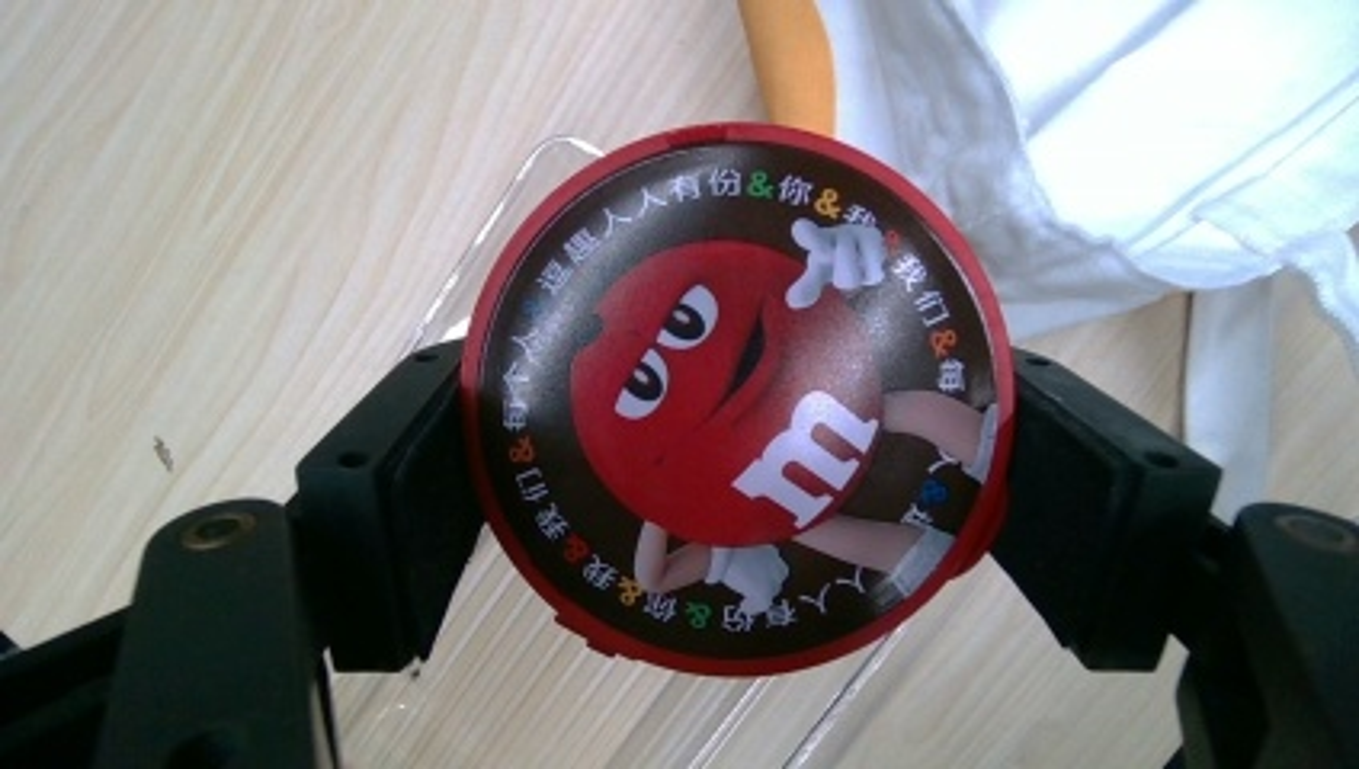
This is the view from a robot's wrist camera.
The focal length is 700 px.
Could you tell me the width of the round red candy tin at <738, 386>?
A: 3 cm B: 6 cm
B
